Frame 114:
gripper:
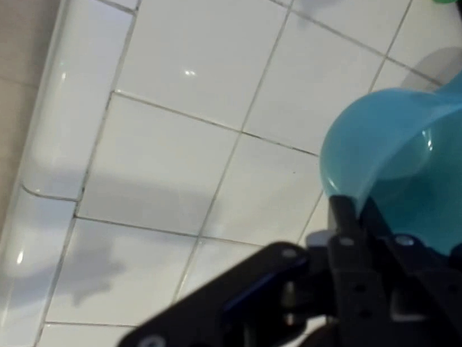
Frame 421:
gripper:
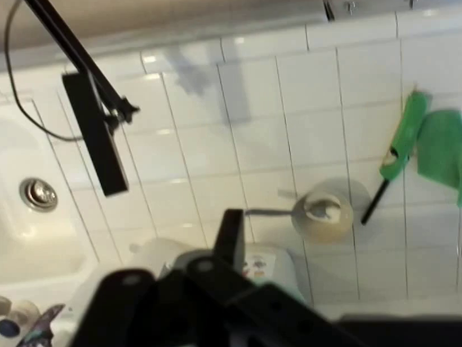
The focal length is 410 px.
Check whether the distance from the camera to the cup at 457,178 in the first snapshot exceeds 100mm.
Yes.
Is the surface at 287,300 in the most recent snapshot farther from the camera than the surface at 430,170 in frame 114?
No.
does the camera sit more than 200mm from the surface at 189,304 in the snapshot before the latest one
No.
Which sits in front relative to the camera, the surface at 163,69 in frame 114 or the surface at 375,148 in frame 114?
The surface at 375,148 in frame 114.
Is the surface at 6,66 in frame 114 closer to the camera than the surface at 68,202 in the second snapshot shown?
No.
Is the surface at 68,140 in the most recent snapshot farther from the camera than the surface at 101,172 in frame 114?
Yes.
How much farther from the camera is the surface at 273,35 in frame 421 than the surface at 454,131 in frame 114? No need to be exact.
541mm.
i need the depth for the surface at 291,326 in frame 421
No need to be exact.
84mm.
